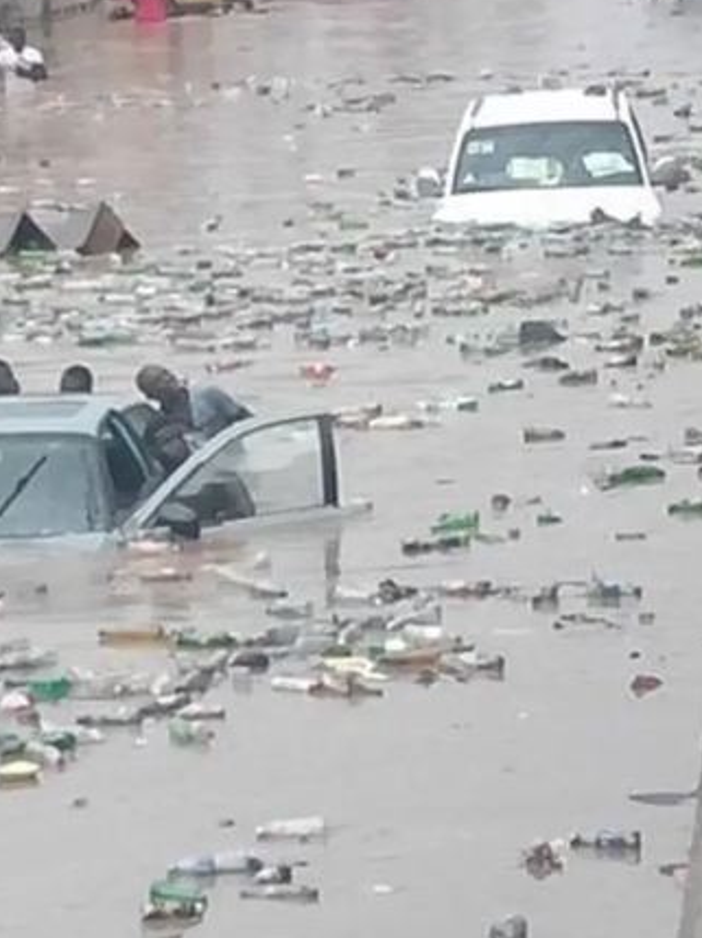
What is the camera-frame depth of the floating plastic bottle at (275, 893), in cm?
1194.5
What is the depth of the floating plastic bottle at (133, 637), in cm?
1621.9
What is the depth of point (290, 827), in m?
12.773
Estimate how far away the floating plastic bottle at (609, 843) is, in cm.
1242.2
